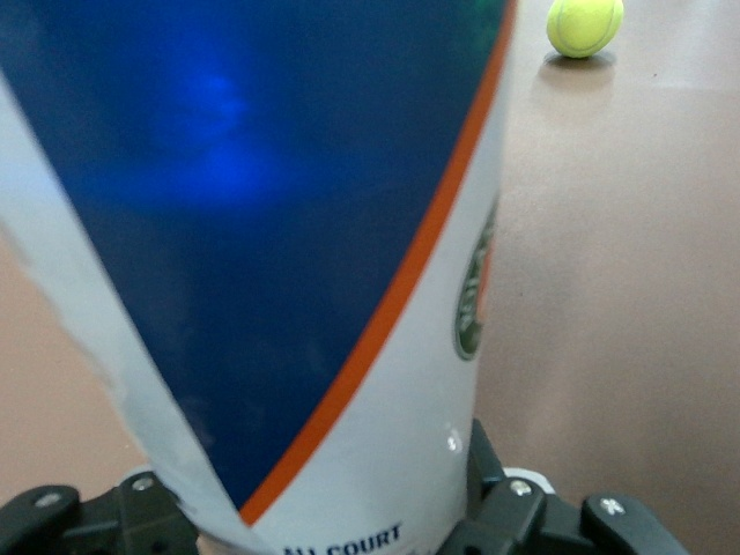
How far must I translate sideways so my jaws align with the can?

Left: 5 mm

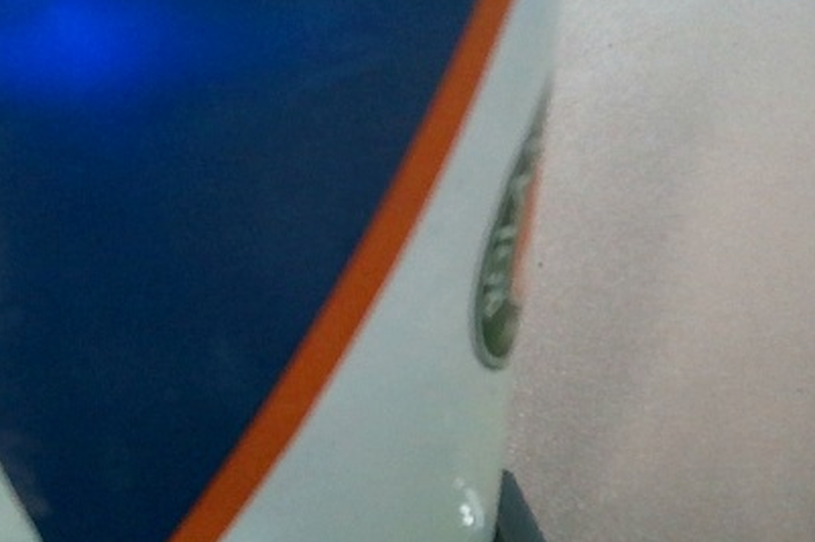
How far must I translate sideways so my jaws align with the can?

Left: 5 mm

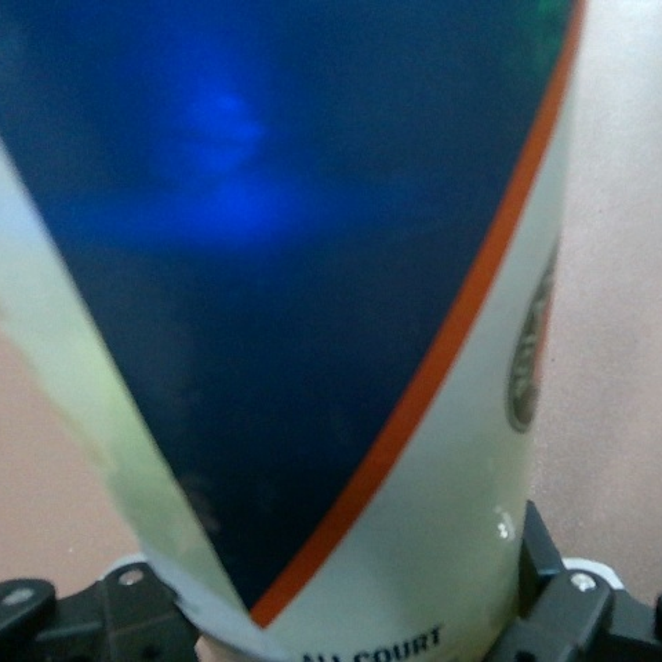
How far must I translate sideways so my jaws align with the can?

Left: 4 mm

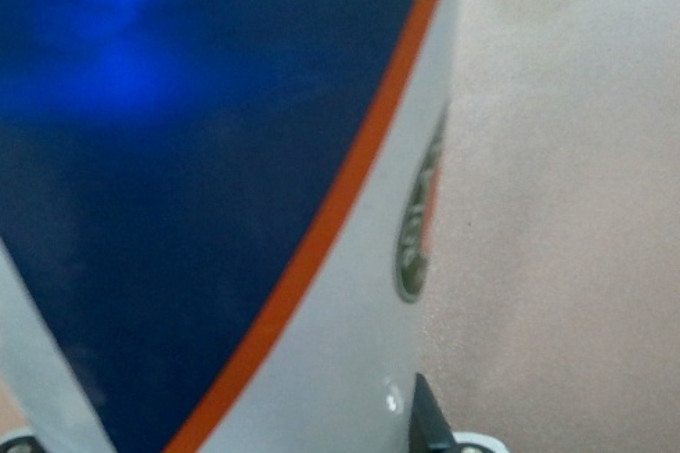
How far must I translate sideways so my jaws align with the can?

Left: 5 mm

